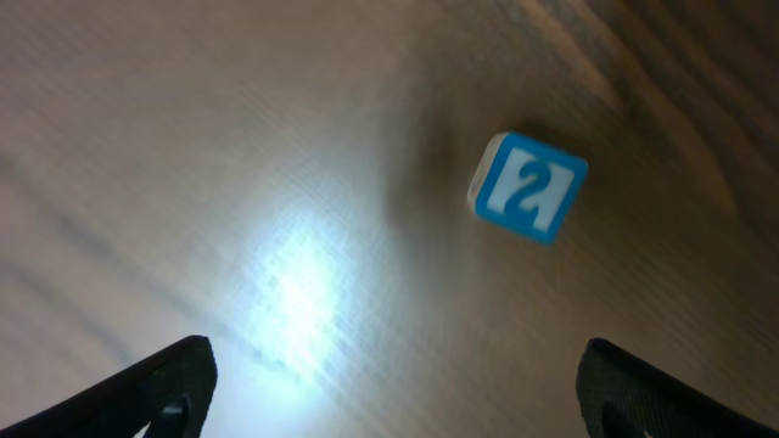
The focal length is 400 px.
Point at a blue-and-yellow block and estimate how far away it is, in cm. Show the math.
Position in the image: (528, 178)
Opposite edges: (508, 228), (542, 144)
Size in the image = √((542 − 508)² + (228 − 144)²) = 91 px
Actual size ≈ 3.0 cm
Distance from the camera = focal length × actual size / size in the image = 400 × 3.0 / 91 = 13.2 cm
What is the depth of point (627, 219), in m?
0.157
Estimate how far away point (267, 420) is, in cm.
19.5
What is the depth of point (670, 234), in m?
0.156
